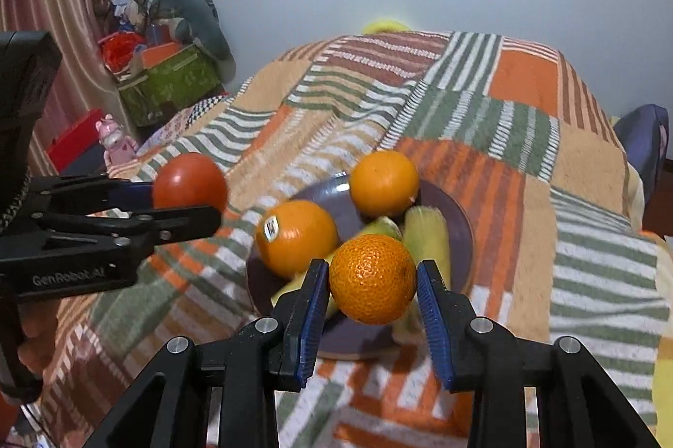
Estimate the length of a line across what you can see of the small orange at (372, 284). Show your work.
Actual span ≈ 3.5 cm
Endpoints: (372, 234), (372, 324)
Span in the image = 324 − 234 = 90 px
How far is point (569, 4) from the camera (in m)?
0.800
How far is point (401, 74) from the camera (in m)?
0.464
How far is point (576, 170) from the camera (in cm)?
31.6
